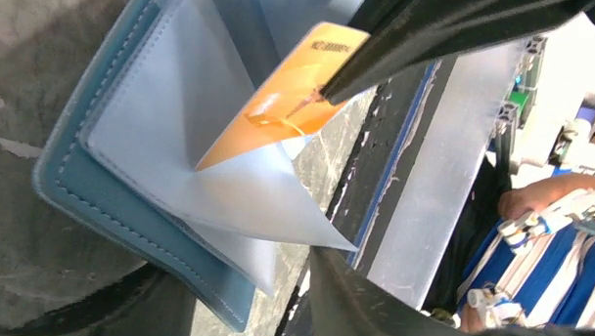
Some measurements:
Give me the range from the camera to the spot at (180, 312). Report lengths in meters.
It's 0.11 m away.

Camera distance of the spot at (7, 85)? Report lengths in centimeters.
It's 9 cm away.

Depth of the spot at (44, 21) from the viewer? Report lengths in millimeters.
It's 93 mm away.

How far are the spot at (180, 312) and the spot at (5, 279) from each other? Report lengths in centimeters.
~5 cm

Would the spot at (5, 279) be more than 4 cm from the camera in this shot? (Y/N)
Y

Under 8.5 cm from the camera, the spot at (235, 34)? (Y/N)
N

